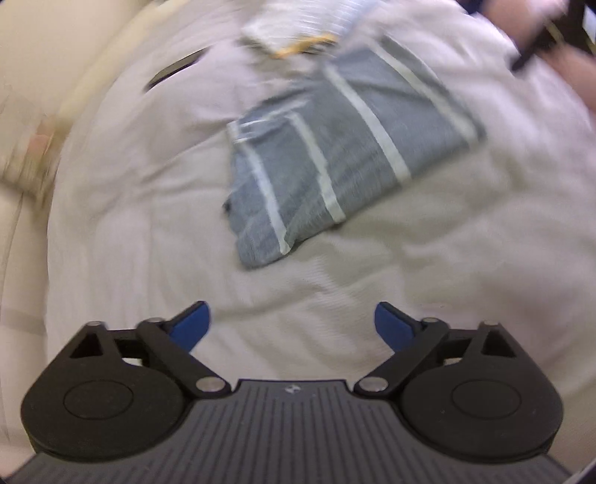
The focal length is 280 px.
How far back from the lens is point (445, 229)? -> 0.234 m
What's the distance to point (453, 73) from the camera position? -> 0.261 m
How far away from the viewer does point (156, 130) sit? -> 0.460 m
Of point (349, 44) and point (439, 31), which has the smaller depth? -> point (439, 31)
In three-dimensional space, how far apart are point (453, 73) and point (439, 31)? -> 0.103 m
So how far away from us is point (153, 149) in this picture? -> 0.455 m
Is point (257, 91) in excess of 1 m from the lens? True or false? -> false
